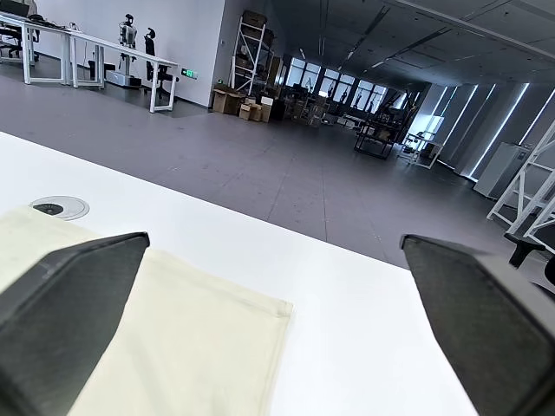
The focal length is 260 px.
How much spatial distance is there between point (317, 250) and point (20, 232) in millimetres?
352

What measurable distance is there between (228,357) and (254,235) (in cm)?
19.4

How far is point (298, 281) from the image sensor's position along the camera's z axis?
1.070 feet

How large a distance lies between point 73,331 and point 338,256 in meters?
0.369

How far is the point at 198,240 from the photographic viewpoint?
0.339 meters

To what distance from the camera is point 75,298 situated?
0.061m

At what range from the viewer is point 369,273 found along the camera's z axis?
38.7 centimetres

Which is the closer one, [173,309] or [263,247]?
[173,309]

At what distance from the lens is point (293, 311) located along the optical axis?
28.0 centimetres

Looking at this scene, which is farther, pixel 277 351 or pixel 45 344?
pixel 277 351

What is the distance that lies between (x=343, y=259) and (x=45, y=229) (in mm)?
371

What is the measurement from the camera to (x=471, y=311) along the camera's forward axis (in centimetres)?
6.2

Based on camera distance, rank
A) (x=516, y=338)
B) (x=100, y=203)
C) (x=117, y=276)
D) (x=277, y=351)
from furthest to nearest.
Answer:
(x=100, y=203) > (x=277, y=351) > (x=117, y=276) > (x=516, y=338)

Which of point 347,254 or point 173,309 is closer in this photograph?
point 173,309

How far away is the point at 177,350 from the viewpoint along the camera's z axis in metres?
0.210

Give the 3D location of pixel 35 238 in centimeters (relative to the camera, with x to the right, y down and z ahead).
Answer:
(-24.5, 1.6, 26.6)

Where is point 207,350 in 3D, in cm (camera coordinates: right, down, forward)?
(-5.7, 10.5, 21.7)

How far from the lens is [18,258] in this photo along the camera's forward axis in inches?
9.44

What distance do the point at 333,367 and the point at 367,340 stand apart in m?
0.058

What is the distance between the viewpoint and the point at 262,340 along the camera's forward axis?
0.788ft

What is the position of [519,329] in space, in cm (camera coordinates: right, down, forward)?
(4.6, 2.0, 4.9)

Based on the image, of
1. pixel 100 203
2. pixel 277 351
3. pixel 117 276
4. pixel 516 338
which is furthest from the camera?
pixel 100 203

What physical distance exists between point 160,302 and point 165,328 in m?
0.030
